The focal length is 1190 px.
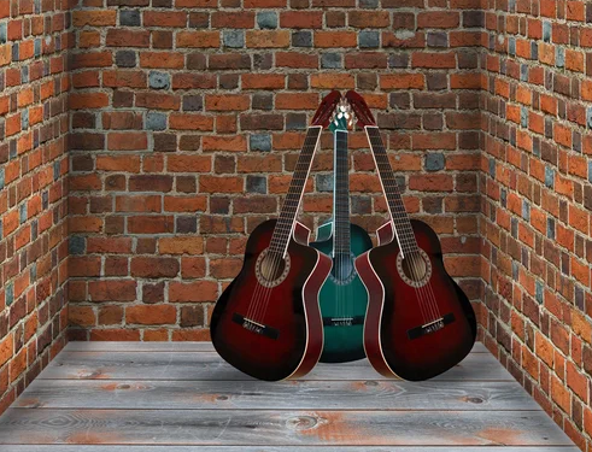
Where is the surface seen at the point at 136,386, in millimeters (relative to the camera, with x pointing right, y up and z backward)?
(-533, -537, -3960)

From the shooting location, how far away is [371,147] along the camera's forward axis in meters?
4.07

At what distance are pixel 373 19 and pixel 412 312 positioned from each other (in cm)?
119

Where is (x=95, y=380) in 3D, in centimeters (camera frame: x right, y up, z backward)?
(-68, -53, -403)

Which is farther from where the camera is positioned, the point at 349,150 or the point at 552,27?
the point at 349,150

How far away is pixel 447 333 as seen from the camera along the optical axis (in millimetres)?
3976

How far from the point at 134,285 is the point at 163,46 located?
2.99ft

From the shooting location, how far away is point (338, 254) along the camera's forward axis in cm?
414

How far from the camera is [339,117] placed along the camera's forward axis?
163 inches

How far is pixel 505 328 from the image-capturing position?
4176 millimetres

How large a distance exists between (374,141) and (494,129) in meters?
0.50

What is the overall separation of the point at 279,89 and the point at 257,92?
0.08m

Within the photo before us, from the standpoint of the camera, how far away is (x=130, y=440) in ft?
11.2

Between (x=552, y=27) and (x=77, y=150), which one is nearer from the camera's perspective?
(x=552, y=27)

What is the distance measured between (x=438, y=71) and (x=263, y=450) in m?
1.80

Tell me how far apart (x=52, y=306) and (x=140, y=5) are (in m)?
1.17

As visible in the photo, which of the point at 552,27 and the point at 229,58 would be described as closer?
the point at 552,27

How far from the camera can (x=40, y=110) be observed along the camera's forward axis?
4.05 meters

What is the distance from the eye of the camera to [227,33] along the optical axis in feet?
14.6

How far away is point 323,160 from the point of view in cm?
449

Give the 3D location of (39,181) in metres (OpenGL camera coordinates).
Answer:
(-0.88, 0.15, -4.06)
